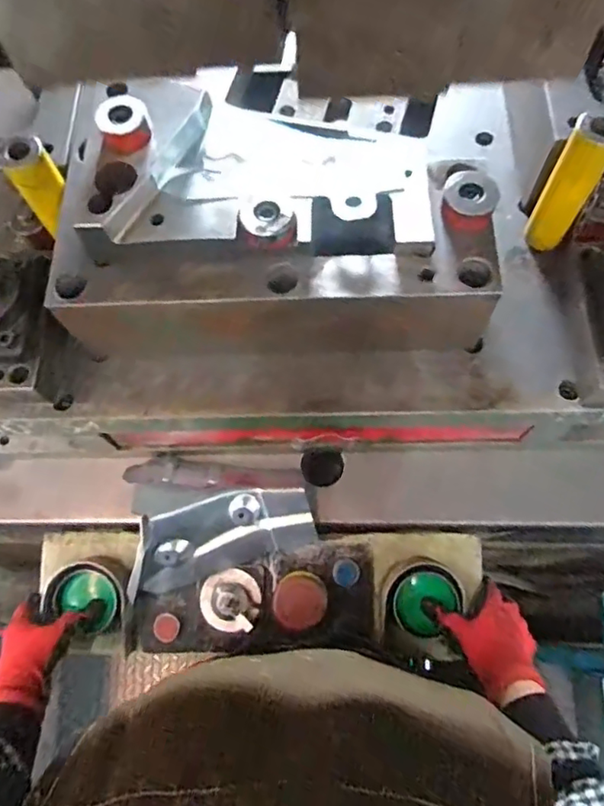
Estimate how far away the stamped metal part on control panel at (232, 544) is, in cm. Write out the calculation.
Endpoints: (132, 571), (310, 511)
Physical size ≈ 20.8 cm
Apparent size = √((310 − 132)² + (571 − 511)²) = 188 px
Focal length ≈ 570 px
Depth = focal length × physical size / apparent size = 570 × 20.8 / 188 = 63.1 cm
